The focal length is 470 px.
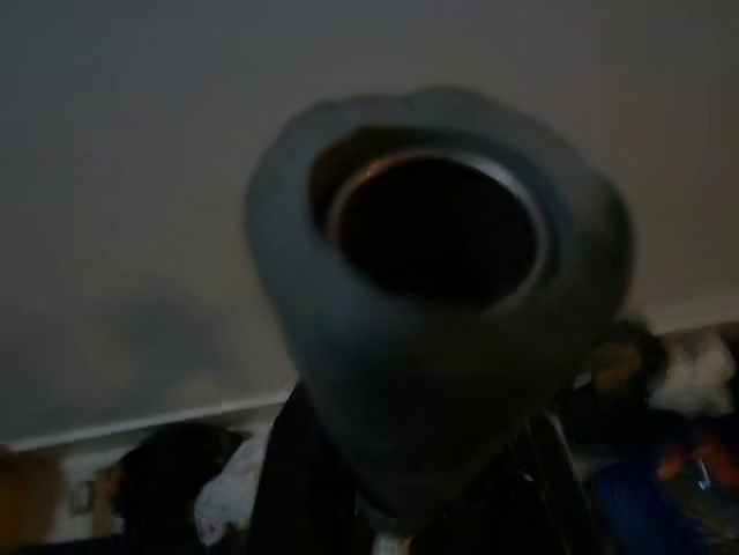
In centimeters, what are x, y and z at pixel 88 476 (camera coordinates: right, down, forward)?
(-51.7, 36.4, 84.9)

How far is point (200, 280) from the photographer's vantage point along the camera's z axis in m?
0.420

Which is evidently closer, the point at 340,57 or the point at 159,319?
the point at 340,57

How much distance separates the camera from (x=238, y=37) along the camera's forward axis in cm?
26.3

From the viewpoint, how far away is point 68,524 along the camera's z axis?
82.0 centimetres

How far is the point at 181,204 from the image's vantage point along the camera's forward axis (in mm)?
351

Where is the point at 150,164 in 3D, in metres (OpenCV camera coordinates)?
(-0.153, -0.077, 0.323)

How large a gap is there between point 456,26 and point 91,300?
1.272 feet

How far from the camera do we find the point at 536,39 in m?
0.272

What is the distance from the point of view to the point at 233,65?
27.5 centimetres

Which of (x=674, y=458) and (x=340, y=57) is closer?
(x=340, y=57)

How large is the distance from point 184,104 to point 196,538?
71.9cm

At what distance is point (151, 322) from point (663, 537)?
0.677 meters

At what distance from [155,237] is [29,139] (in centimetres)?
10.5

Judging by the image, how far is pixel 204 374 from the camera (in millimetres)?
549

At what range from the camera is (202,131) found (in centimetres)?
30.5

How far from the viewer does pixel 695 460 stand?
62.4 centimetres

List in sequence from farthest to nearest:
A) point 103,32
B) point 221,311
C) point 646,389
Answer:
point 646,389 > point 221,311 > point 103,32

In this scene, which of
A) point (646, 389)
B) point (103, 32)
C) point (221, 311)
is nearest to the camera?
point (103, 32)

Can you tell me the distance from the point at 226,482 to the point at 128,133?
622 mm

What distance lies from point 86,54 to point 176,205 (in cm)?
11.4

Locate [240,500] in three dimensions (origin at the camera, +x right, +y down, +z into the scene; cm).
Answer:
(-21.0, 35.5, 74.4)

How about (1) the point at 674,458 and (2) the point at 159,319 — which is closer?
(2) the point at 159,319
